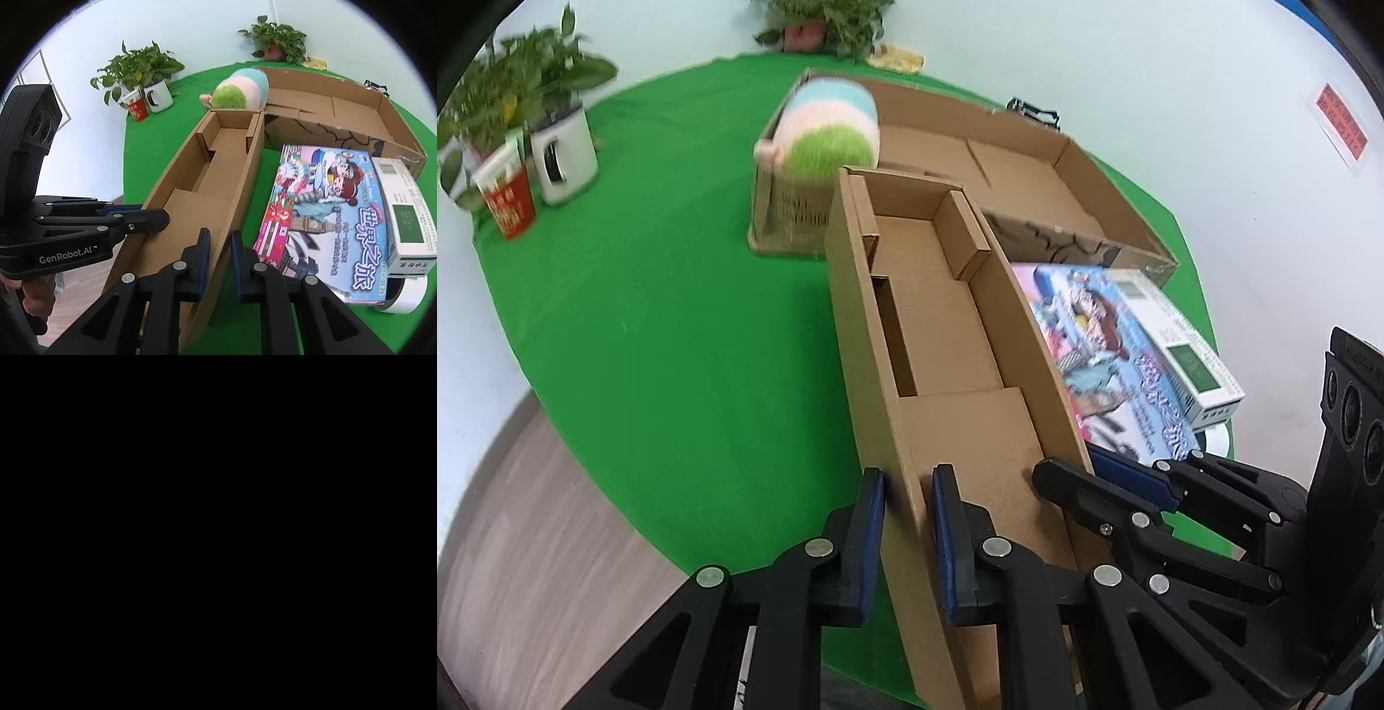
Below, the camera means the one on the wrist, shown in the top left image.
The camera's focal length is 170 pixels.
### By how much does the camera's distance to the large shallow cardboard box seen at (x=328, y=108) exceed its distance to the colourful board game box seen at (x=328, y=213) in cm? Number only.
20.9

### Ranking point (x=175, y=179) and the pastel plush toy seen at (x=240, y=87) by distance from the camera, which comes out farther?
pastel plush toy seen at (x=240, y=87)

### If you stretched a string from point (x=324, y=210) straight to the pastel plush toy seen at (x=240, y=87), how long would it be in cm? Number only.
23.3

### what's the real distance the large shallow cardboard box seen at (x=328, y=108) to point (x=352, y=172)
(in cm) Number only.
29.9

### Which is the more faraway one, point (x=170, y=210) or point (x=324, y=210)?
point (x=170, y=210)

### Which is closest to the camera between point (x=101, y=243) and point (x=103, y=154)?
point (x=101, y=243)

### What is the distance between the camera and point (x=240, y=205) in cm? Number only.
13.9

### Along the viewing direction, how far away is point (x=352, y=172) in cm? Number only.
13.6

